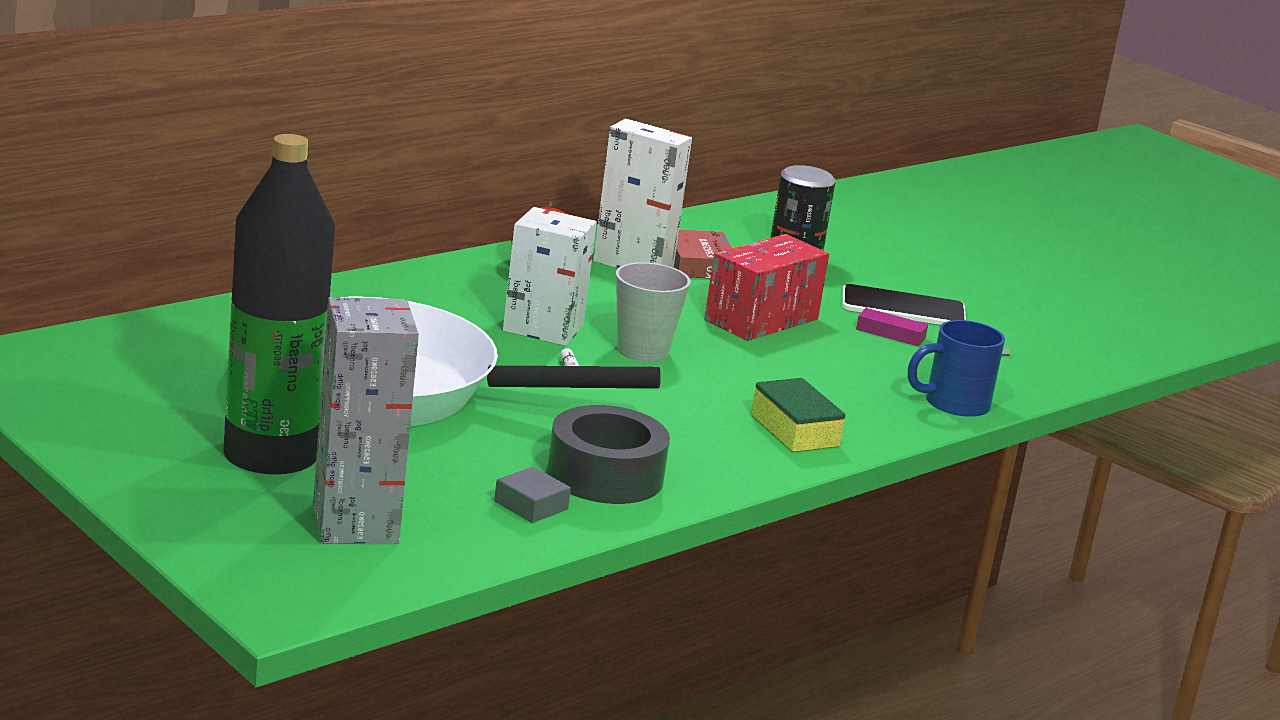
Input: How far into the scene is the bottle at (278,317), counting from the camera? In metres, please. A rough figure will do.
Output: 2.0 meters
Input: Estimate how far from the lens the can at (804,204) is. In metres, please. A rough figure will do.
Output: 2.6 meters
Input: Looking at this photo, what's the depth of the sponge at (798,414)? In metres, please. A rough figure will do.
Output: 2.2 meters
